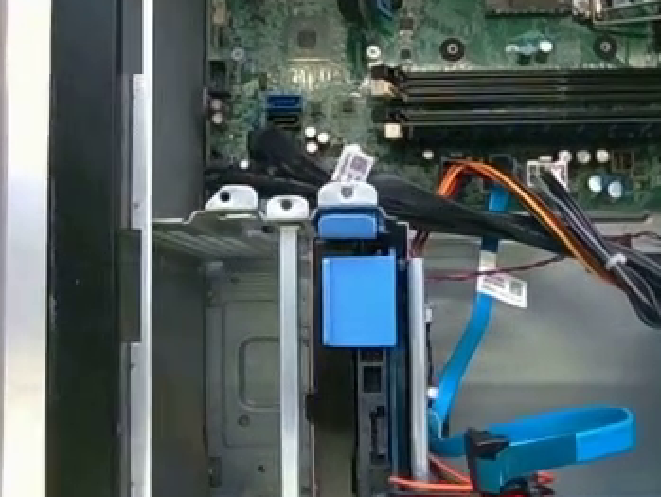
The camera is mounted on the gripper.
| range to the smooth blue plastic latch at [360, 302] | 220 mm. |
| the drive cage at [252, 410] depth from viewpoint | 373 mm. |
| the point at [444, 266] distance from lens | 353 mm. |
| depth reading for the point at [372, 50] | 369 mm. |
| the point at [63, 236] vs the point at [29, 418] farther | The point at [29, 418]. |
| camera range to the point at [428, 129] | 345 mm. |
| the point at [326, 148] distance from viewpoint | 367 mm. |
